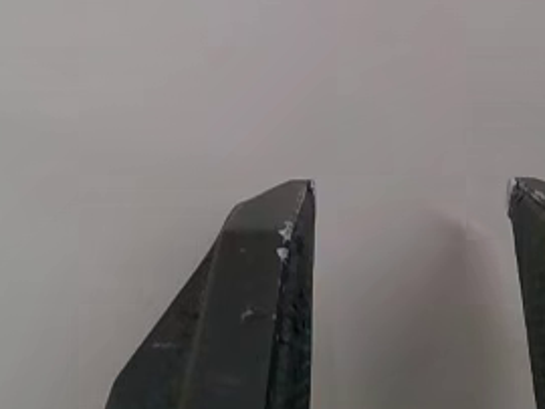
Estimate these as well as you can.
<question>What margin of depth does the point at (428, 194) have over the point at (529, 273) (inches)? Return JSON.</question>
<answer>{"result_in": 1.1}</answer>
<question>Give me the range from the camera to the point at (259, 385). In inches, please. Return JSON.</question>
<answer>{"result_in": 2.5}</answer>
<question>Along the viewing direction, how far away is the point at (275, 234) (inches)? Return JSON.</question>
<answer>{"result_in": 3.0}</answer>
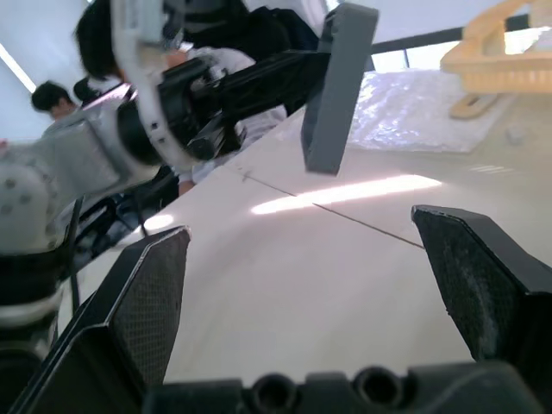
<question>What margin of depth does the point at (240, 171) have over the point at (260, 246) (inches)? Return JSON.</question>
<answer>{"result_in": 8.7}</answer>
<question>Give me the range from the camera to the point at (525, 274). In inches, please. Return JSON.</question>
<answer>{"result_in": 2.4}</answer>
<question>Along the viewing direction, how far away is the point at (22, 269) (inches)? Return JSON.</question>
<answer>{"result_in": 8.9}</answer>
